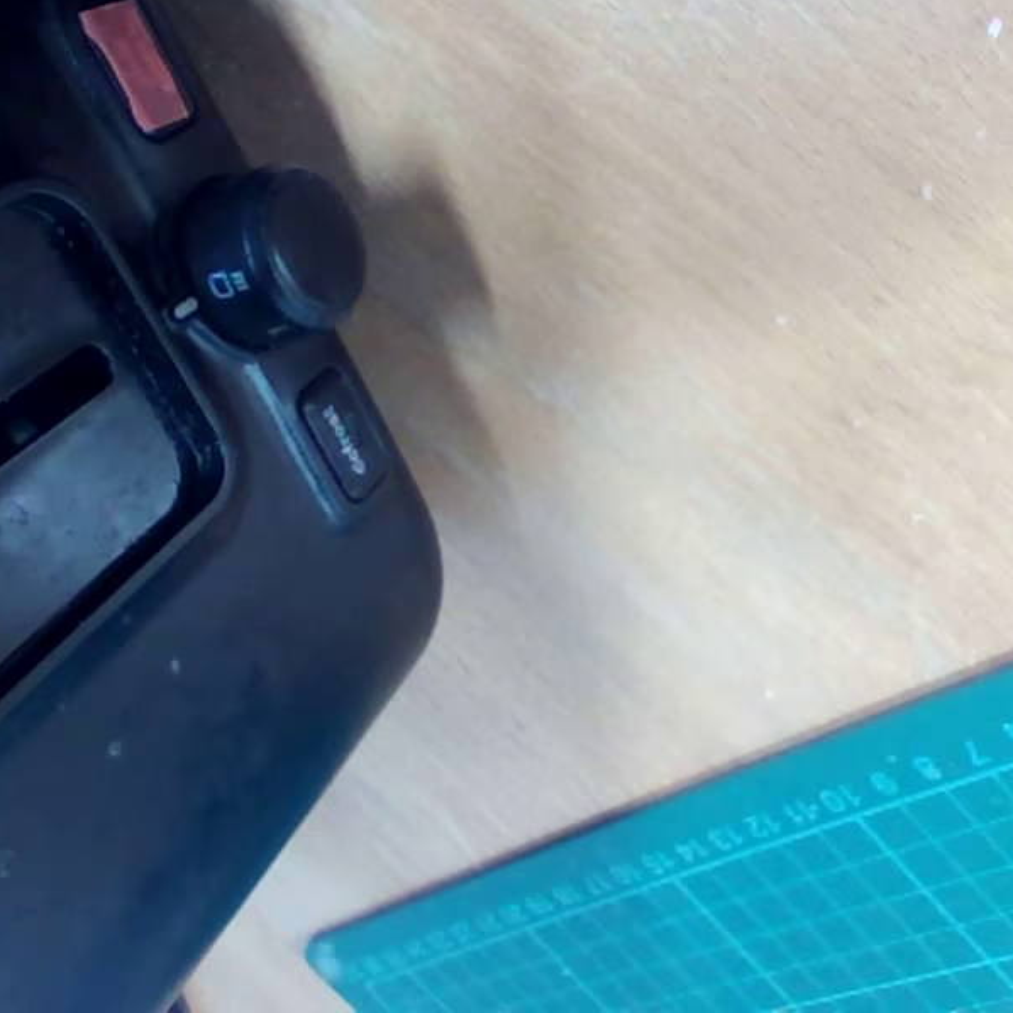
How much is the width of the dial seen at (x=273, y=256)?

Approximately 3.7 cm.

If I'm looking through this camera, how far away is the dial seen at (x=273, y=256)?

Approximately 24.8 cm.

